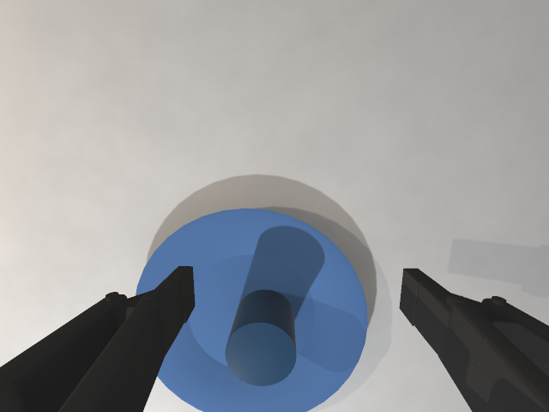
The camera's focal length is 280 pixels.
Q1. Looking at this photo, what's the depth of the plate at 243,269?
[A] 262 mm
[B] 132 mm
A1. A

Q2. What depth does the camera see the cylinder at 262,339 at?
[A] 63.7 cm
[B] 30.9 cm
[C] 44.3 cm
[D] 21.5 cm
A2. D

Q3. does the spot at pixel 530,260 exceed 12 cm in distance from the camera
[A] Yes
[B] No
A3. A

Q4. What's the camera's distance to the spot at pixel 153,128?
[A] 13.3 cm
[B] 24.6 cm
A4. B

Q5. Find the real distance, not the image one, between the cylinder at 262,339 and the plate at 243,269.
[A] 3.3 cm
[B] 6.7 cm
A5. B

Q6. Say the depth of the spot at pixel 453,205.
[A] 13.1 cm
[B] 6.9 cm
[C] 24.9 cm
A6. C

